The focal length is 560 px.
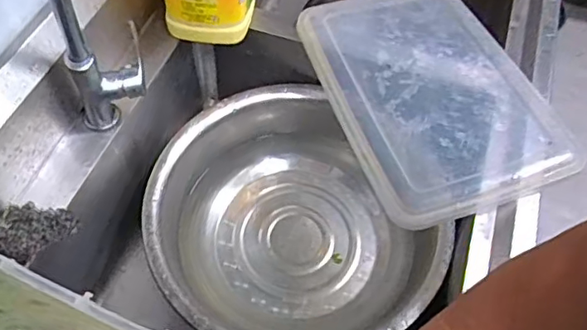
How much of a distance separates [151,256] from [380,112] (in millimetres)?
401

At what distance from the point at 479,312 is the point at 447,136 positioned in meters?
0.44

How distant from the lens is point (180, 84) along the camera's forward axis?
0.98 m

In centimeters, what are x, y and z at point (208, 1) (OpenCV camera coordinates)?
(-13.0, -25.1, 83.8)

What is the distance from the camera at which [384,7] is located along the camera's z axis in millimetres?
952

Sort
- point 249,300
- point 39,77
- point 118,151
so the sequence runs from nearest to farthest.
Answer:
point 39,77, point 118,151, point 249,300

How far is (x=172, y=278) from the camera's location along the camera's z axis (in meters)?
0.81

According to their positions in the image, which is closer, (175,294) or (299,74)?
(175,294)

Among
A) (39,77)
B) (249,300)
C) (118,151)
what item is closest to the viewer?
(39,77)

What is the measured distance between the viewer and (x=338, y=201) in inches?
40.89

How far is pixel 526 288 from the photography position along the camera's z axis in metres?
0.39

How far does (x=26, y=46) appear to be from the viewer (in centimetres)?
72.3

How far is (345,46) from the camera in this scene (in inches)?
35.69

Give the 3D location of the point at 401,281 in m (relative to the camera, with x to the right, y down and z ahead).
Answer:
(0.172, 0.184, 0.906)

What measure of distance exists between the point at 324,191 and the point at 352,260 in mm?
148

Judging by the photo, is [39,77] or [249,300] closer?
[39,77]

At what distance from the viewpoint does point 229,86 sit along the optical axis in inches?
40.93

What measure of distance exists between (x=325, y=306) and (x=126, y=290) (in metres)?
0.34

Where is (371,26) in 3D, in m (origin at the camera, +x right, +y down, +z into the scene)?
(0.132, -0.234, 0.930)

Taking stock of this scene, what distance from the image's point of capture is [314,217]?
1.02 m

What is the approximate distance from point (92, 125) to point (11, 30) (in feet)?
0.59

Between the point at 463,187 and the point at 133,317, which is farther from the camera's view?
the point at 133,317

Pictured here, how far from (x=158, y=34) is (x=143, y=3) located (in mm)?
63
